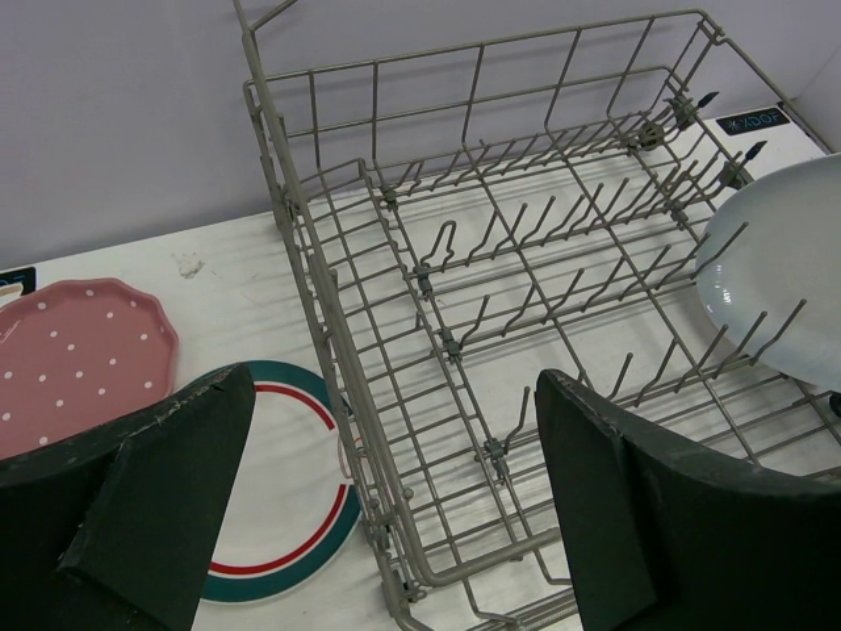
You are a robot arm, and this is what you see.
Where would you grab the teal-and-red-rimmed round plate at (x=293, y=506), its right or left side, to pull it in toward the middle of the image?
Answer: right
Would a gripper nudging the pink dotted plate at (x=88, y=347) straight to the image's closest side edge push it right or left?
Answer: left
